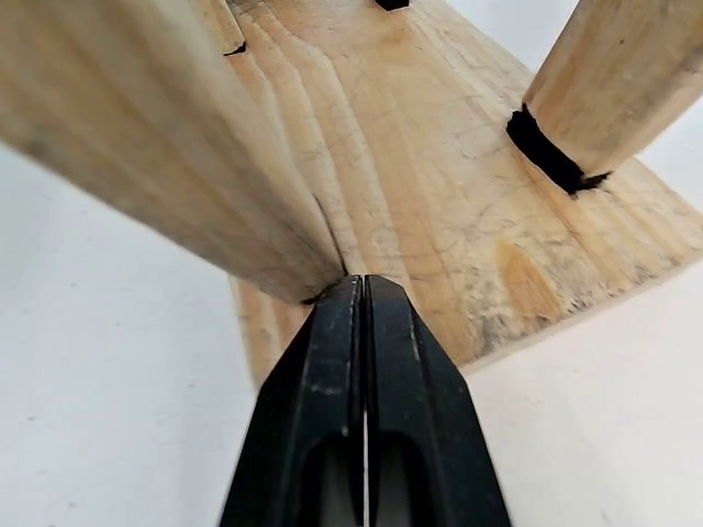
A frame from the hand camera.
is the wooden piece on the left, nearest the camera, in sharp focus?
no, its upper part close to the camera looks blurry.

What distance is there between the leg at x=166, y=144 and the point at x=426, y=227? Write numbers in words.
three inches

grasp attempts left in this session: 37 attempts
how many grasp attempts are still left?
37 attempts

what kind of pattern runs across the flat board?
wavy wood grain lines

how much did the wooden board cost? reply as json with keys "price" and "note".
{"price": null, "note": "can't tell the price from a photo"}

